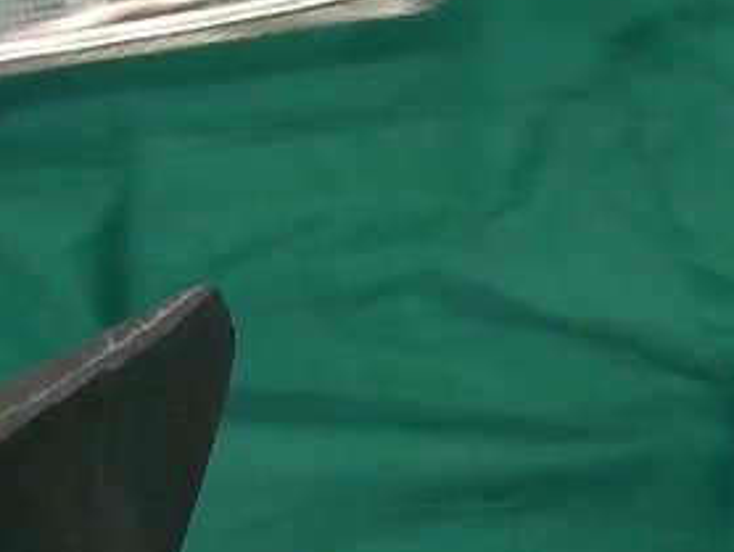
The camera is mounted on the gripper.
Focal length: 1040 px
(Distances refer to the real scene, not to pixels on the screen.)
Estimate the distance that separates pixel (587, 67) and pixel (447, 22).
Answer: distance from pixel (587, 67) to pixel (447, 22) is roughly 2 inches
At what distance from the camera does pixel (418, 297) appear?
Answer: Seen from the camera, pixel (418, 297) lies at a depth of 16 inches.
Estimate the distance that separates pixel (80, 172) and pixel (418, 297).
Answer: The distance of pixel (80, 172) from pixel (418, 297) is about 6 inches.
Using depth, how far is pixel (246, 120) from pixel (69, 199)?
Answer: The straight-line distance between pixel (246, 120) and pixel (69, 199) is 4 inches.
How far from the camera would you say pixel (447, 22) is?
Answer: From where the picture was taken, pixel (447, 22) is about 16 inches away.
